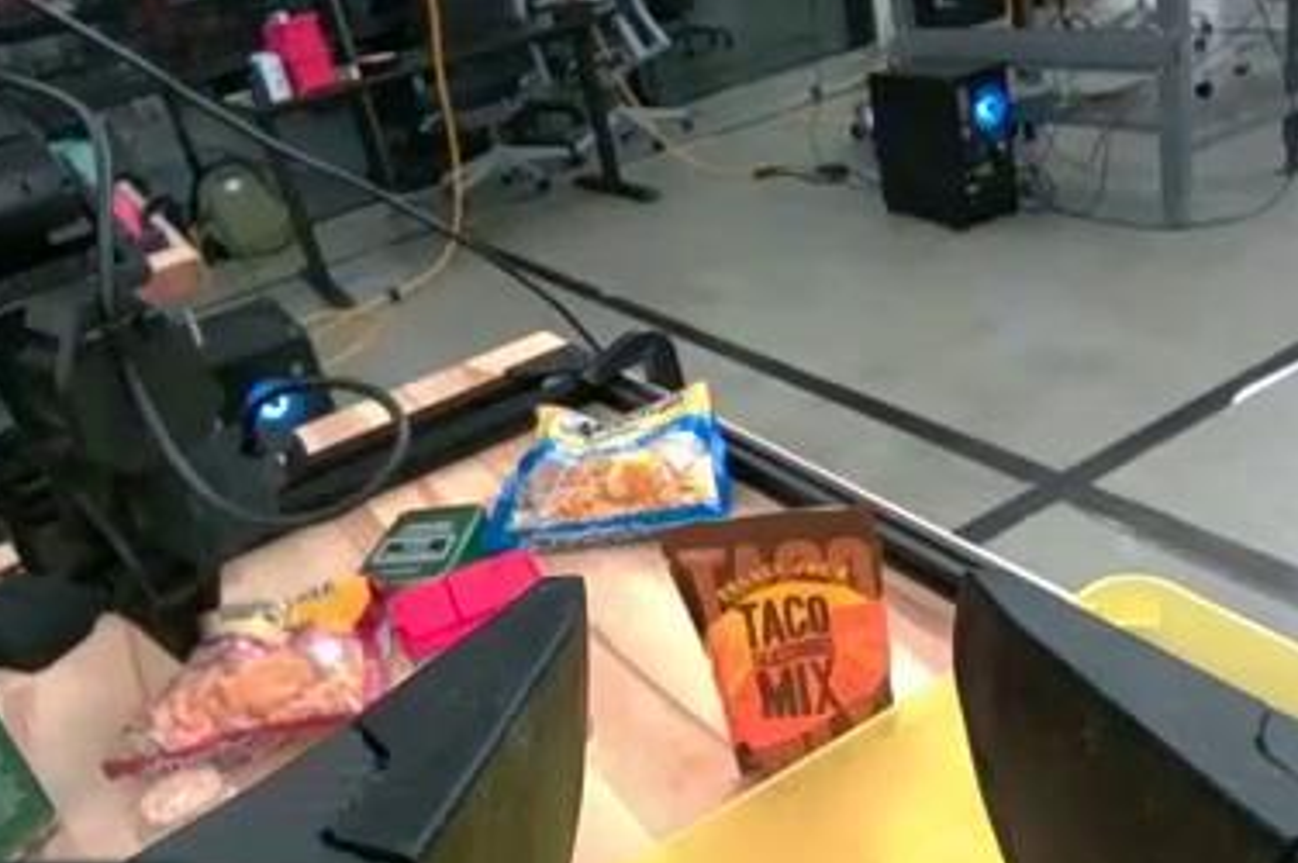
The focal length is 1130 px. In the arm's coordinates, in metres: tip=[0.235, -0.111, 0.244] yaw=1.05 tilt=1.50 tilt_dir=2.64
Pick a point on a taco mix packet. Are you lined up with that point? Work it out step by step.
Taco mix packet: pixel (775, 633)
Spot straight below the gripper: below the image
Offset right in the image ≈ -0.021 m
Offset up in the image ≈ 0.264 m
Image right, in the arm's axes = (cos(yaw), sin(yaw)) = (cos(1.05), sin(1.05)) = (0.498, 0.867)
Image up, in the arm's axes = (-sin(yaw), cos(yaw)) = (-0.867, 0.498)
Move = offset right × image right + offset up × image up = -0.021 × (0.498, 0.867) + 0.264 × (-0.867, 0.498) = (-0.239, 0.113) m
New position = tip + move = (0.235, -0.111) + (-0.239, 0.113) = (-0.004, 0.002) m
Length of the move = √((-0.239)² + 0.113²) = 0.264 m
Lined up (within 0.02 m)? 0.264 ≥ 0.02, so no
